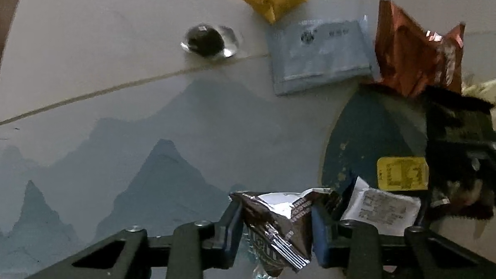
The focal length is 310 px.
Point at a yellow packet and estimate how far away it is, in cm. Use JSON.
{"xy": [401, 174], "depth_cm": 22.5}
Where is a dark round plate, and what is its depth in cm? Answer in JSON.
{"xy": [362, 128], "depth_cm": 24.2}
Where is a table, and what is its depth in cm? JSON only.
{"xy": [134, 107], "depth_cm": 23.1}
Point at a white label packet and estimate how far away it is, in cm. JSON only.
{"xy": [380, 207], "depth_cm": 21.2}
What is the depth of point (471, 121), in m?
0.15
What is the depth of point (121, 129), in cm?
22.6
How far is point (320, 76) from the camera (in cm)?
23.5
